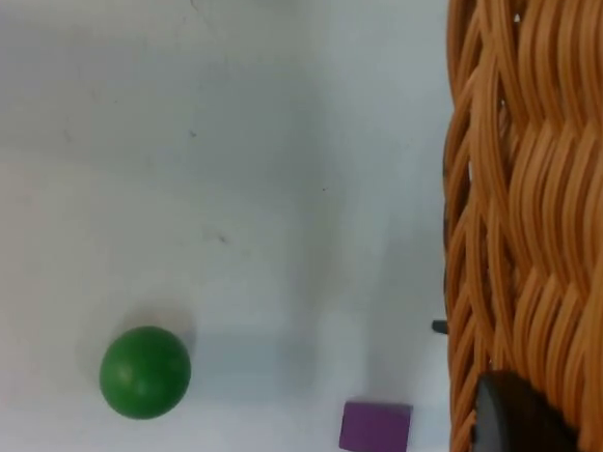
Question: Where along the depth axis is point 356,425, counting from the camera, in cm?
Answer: About 40.0 cm.

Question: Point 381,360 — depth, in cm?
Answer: About 41.3 cm.

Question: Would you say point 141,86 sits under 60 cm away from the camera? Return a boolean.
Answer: True

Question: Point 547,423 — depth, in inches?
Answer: About 3.6 in.

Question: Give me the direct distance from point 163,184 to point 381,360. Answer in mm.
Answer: About 183 mm.

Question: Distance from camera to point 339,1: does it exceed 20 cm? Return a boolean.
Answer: True

